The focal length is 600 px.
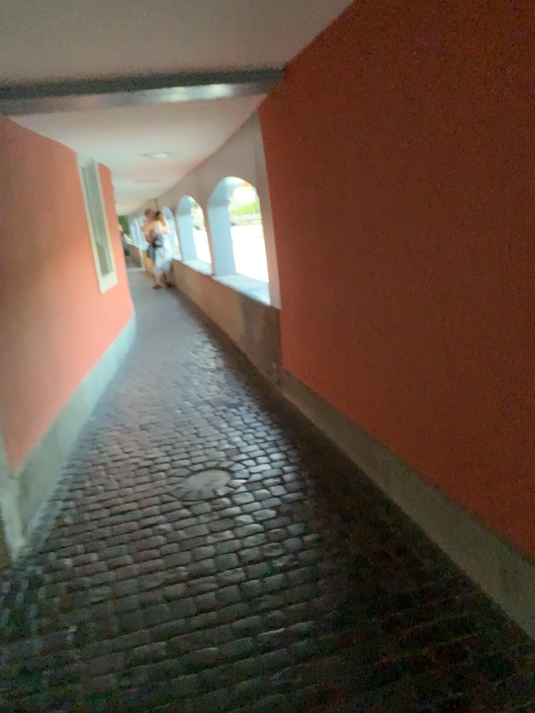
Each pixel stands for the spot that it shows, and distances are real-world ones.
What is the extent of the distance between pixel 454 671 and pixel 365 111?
1.99 m

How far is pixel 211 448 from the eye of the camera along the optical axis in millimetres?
3486

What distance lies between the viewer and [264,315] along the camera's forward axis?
451cm

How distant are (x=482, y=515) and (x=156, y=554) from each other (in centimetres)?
129

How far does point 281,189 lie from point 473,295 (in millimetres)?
2017

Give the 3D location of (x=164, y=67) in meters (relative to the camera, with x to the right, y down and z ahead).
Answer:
(-0.49, -1.35, 2.85)

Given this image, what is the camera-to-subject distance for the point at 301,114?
309cm

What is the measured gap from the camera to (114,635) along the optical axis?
2.02 metres

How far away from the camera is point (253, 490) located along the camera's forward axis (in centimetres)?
292

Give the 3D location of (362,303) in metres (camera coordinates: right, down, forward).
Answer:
(0.44, -0.21, 2.71)

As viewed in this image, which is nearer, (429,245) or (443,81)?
(443,81)

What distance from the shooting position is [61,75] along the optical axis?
281 cm

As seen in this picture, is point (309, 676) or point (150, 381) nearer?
point (309, 676)

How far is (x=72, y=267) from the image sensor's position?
458 centimetres

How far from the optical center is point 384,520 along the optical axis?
2531 mm

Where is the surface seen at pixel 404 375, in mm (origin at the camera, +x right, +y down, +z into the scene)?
(558, 111, 2414)

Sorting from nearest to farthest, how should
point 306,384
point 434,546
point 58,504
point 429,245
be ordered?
point 429,245
point 434,546
point 58,504
point 306,384

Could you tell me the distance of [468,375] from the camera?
195cm

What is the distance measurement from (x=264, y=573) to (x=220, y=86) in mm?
2406

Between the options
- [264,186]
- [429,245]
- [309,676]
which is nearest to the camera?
[309,676]

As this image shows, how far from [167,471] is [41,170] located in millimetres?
2145

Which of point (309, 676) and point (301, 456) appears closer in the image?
point (309, 676)

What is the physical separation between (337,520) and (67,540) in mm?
1191
